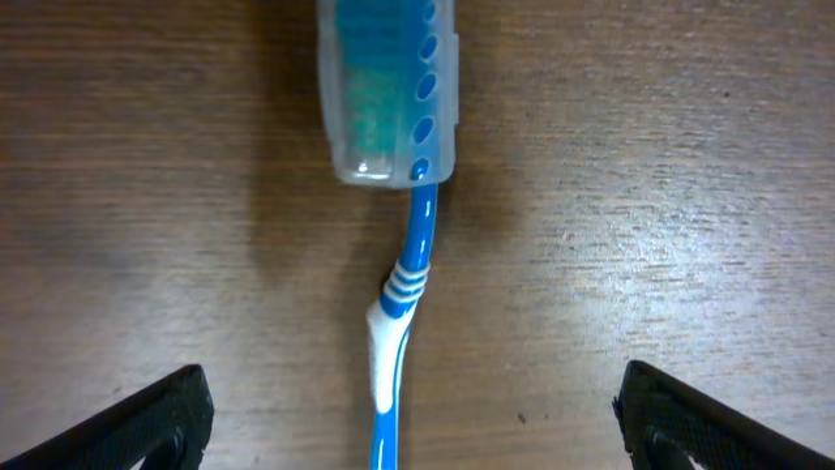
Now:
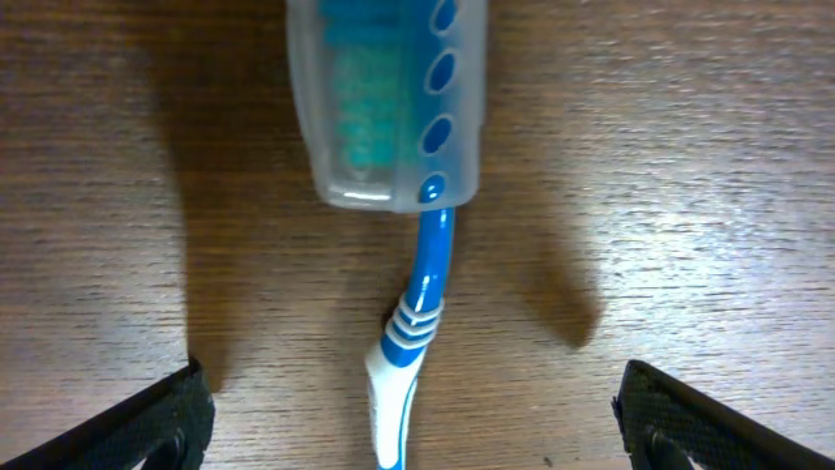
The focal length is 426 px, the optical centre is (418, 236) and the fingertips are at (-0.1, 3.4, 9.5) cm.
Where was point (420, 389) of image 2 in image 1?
[411, 346]
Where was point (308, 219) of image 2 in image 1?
[324, 198]
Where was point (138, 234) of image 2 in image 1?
[189, 209]
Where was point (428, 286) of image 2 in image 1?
[418, 249]
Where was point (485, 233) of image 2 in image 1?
[463, 212]
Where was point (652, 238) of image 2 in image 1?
[598, 218]
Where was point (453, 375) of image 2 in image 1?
[438, 335]
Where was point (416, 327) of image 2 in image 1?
[408, 283]
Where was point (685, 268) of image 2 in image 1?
[626, 243]
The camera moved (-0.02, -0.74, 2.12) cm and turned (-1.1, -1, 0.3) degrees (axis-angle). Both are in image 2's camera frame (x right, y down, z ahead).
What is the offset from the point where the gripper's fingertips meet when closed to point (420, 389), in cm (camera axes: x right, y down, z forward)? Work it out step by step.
In image 1: (411, 346)
Lens distortion: small
With the camera's turn undone = (411, 346) rotated by (1.1, 1, -0.3) degrees = (419, 337)
Disparity in y = 337 - 389 = -52 px
Pixels from centre = 337 - 236 = 101 px
Depth = (focal length × move down - pixels from centre × move ahead) / disparity = (426 × (-0.74) - 101 × 2.12) / (-52) = (-315.24 - 214.12) / (-52) = -529.36 / (-52) = 10.2 cm
Right of the camera = (x - centre x) × depth / focal length = (420 - 418) × 10.2 / 426 = 0.0 cm
Down from the camera = (y - centre y) × depth / focal length = (389 - 236) × 10.2 / 426 = 3.7 cm
From the fingertips = (right, down, depth) - fingertips = (0.0, 3.7, 10.2) - (-0.1, 3.4, 9.5) = (0.1, 0.3, 0.7) cm
Between the fingers? yes
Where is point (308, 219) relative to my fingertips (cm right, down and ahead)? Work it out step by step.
In image 1: (324, 198)
Lens distortion: small
With the camera's turn undone = (324, 198) rotated by (1.1, 1, -0.3) degrees = (331, 190)
Disparity in y = 190 - 219 = -29 px
Pixels from centre = 190 - 236 = -46 px
Depth = (focal length × move down - pixels from centre × move ahead) / disparity = (426 × (-0.74) - (-46) × 2.12) / (-29) = (-315.24 - (-97.52)) / (-29) = -217.72 / (-29) = 7.5 cm
Right of the camera = (x - centre x) × depth / focal length = (308 - 418) × 7.5 / 426 = -1.9 cm
Down from the camera = (y - centre y) × depth / focal length = (219 - 236) × 7.5 / 426 = -0.3 cm
From the fingertips = (right, down, depth) - fingertips = (-1.9, -0.3, 7.5) - (-0.1, 3.4, 9.5) = (-1.8, -3.7, -2.0) cm
Between the fingers? no
